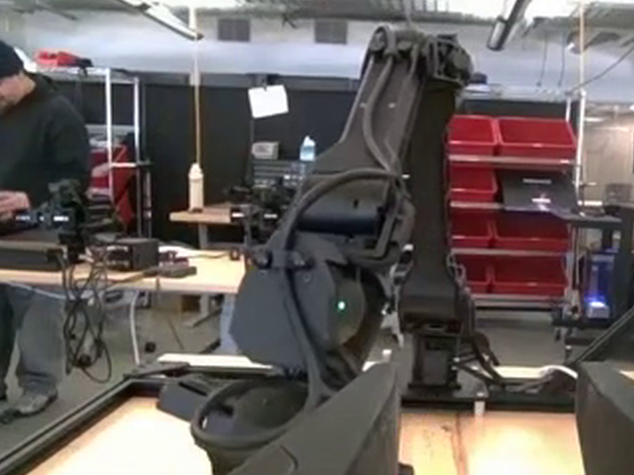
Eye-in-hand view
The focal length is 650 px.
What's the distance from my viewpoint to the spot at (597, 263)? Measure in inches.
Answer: The depth is 140.5 inches.
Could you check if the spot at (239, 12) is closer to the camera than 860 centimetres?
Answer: yes
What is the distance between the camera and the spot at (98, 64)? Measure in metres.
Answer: Somewhere near 5.401 metres.
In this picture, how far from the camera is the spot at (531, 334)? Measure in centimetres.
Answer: I'd estimate 431.0 centimetres.
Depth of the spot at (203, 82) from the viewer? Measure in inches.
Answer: The depth is 201.5 inches.
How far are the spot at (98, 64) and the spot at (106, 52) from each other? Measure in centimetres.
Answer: About 17.1 centimetres apart.
